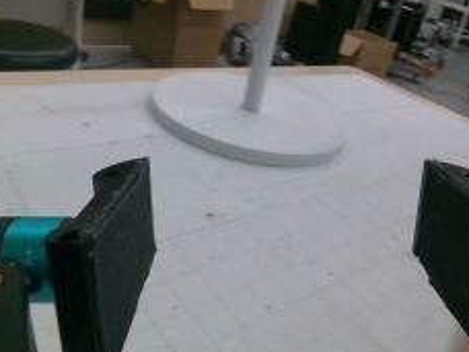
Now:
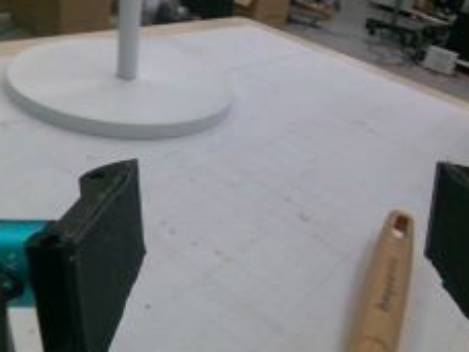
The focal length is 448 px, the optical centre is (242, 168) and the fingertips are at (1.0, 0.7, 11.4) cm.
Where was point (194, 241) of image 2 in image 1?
[309, 260]
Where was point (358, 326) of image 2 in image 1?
out of view
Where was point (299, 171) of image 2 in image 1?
[406, 214]
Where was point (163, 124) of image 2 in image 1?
[282, 154]
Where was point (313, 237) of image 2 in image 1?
[419, 275]
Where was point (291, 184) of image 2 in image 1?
[398, 224]
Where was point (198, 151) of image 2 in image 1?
[312, 182]
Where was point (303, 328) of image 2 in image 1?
out of view
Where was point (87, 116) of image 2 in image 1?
[218, 138]
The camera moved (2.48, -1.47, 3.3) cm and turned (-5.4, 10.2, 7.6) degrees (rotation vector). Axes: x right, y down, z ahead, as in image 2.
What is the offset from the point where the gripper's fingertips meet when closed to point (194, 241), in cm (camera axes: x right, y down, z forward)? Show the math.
In image 1: (309, 260)
Lens distortion: small
Without the rotation = (309, 260) rotated by (5.4, -10.2, -7.6) degrees = (237, 212)
Disparity in x = 237 - 194 = 43 px
Pixels from centre = 237 - 242 = -5 px
Depth = (focal length × move right - pixels from centre × move ahead) / disparity = (448 × 2.48 - (-5) × 3.3) / 43 = (1111.04 - (-16.5)) / 43 = 1127.54 / 43 = 26.2 cm
Right of the camera = (x - centre x) × depth / focal length = (194 - 242) × 26.2 / 448 = -2.8 cm
Down from the camera = (y - centre y) × depth / focal length = (241 - 168) × 26.2 / 448 = 4.3 cm
From the fingertips = (right, down, depth) - fingertips = (-2.8, 4.3, 26.2) - (1.0, 0.7, 11.4) = (-3.8, 3.6, 14.8) cm
Would closing now pinch that exact spot? no
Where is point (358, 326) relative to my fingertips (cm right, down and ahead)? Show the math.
In image 1: out of view, so can't triangulate
Depth ≈ 21.1 cm
Right of the camera = (x - centre x) × depth / focal length = (358 - 242) × 21.1 / 448 = 5.5 cm
Down from the camera = (y - centre y) × depth / focal length = (326 - 168) × 21.1 / 448 = 7.4 cm
From the fingertips = (right, down, depth) - fingertips = (5.5, 7.4, 21.1) - (1.0, 0.7, 11.4) = (4.5, 6.7, 9.7) cm
Would closing now pinch that exact spot? no
